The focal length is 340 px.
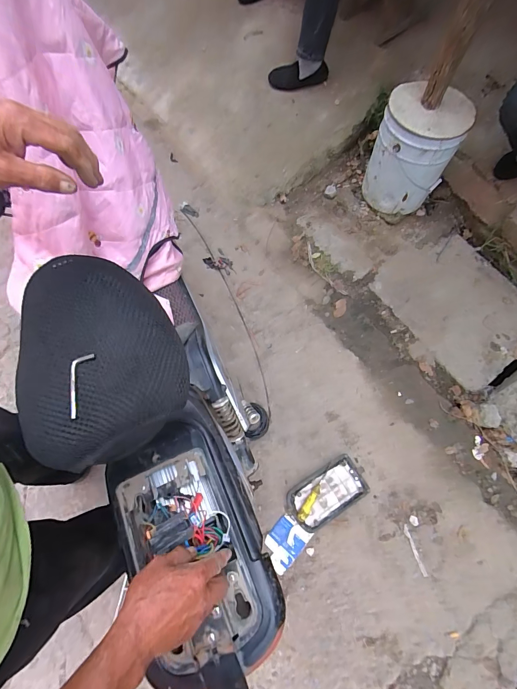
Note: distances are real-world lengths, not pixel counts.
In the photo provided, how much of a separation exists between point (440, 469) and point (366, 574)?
0.436 meters

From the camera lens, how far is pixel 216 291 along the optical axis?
4.591 ft

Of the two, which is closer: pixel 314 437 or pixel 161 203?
pixel 161 203

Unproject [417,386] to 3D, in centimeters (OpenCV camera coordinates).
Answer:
(61.1, 16.0, 131.3)

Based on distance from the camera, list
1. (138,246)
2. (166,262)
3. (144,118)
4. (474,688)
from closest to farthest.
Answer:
(138,246) → (166,262) → (474,688) → (144,118)

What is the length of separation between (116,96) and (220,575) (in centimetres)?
87.1

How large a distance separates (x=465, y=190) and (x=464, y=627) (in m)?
1.699

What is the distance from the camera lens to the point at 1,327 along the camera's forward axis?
133.4cm

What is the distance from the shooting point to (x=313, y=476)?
1.145 m

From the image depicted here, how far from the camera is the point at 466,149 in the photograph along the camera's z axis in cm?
157.8

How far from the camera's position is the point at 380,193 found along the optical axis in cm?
147.3

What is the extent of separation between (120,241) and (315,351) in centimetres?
79.7

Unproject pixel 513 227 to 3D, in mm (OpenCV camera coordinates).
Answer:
(1089, -497, 1454)

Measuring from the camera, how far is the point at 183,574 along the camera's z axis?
395 mm

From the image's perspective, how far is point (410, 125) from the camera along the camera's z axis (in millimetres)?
1215

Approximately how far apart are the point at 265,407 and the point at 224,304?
44.1 centimetres

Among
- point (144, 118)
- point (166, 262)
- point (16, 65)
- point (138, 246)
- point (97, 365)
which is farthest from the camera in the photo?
point (144, 118)

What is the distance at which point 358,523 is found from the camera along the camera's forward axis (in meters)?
1.139

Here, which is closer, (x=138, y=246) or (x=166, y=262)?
(x=138, y=246)

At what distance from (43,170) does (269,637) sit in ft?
2.027

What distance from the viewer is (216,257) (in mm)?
1451

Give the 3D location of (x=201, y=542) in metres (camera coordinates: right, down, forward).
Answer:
(-0.082, 0.283, 0.488)

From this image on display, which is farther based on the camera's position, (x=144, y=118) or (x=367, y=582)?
(x=144, y=118)
